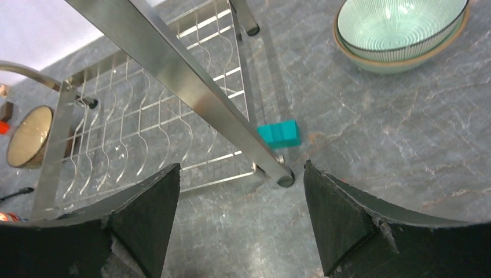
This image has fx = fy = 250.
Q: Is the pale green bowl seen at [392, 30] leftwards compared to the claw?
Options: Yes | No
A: No
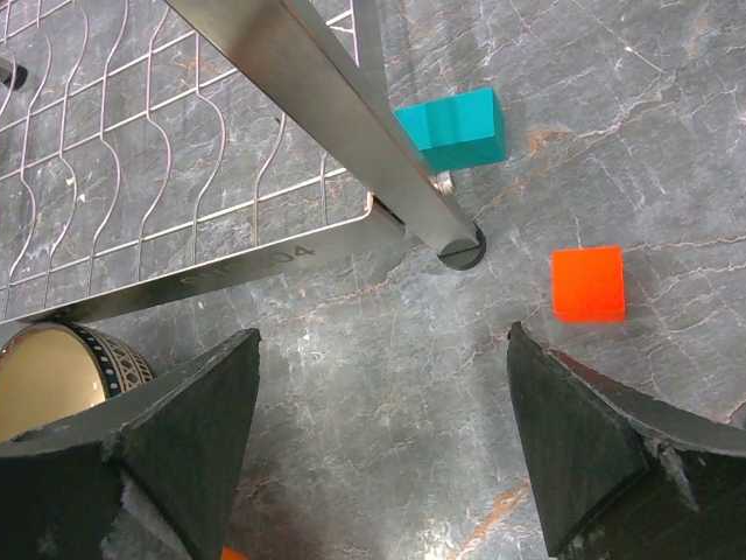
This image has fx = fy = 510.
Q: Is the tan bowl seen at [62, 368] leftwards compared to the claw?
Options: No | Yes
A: Yes
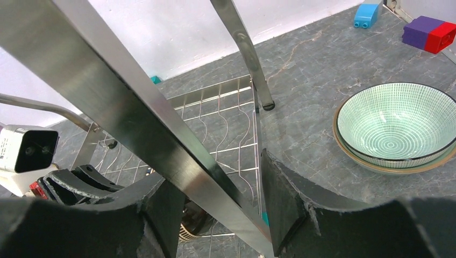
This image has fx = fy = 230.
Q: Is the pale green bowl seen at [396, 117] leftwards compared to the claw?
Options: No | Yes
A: No
